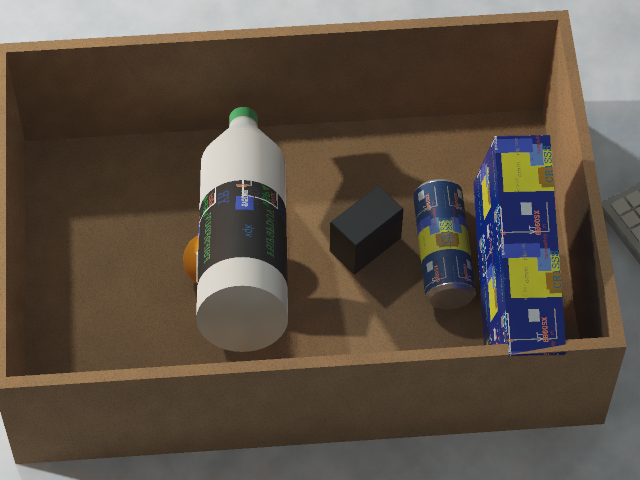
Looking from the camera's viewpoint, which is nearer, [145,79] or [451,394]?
[451,394]

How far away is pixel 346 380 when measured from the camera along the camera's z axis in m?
1.974

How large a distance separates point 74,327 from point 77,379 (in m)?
0.223

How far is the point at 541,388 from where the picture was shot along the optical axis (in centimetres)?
202.2

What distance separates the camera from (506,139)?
6.597 feet

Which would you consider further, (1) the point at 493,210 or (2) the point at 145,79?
(2) the point at 145,79

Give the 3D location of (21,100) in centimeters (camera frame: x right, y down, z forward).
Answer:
(-32.0, -14.9, 220.5)

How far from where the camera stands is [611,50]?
2.345 meters

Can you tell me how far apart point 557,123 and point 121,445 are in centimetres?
57.9

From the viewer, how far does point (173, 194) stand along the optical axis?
7.345ft

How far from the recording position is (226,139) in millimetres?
2112

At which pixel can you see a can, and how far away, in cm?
[444, 244], 214.7 cm

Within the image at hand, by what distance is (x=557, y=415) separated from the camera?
2079 millimetres

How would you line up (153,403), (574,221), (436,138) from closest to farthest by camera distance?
(153,403)
(574,221)
(436,138)

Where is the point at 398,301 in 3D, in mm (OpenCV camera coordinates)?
(83, 65, 2173)

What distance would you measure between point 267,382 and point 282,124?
0.415m

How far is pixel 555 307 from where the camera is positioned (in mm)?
1969

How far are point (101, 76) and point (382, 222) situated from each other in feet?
1.102
